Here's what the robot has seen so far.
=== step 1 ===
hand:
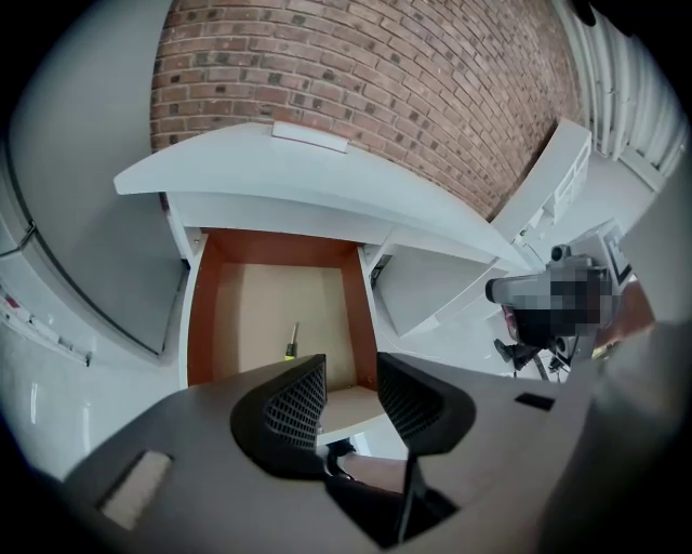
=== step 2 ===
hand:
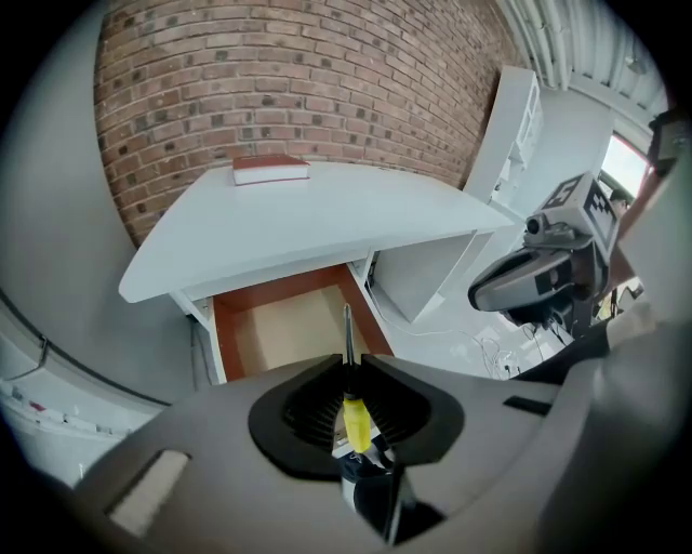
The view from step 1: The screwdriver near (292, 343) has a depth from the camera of 0.29 metres.
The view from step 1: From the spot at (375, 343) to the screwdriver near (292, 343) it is 0.16 metres.
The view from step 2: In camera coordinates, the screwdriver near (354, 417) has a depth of 0.11 metres.
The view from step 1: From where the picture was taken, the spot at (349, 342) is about 0.34 metres away.
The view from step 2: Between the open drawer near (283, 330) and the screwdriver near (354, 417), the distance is 0.28 metres.
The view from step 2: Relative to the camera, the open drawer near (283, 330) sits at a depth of 0.34 metres.
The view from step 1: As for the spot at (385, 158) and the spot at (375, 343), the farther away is the spot at (385, 158).
